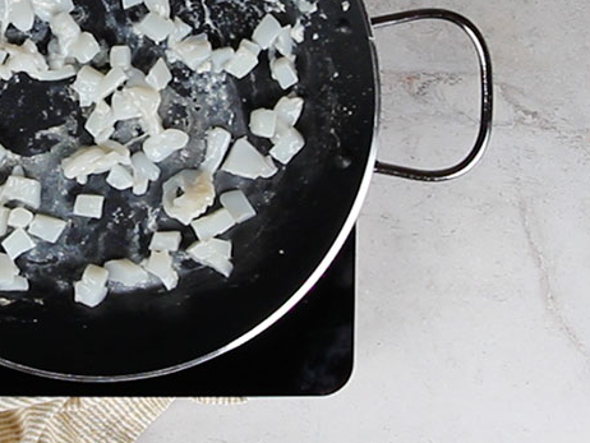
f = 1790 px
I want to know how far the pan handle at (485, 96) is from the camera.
About 0.898m.

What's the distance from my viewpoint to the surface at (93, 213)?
About 0.932m.

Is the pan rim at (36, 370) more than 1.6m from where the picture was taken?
No.

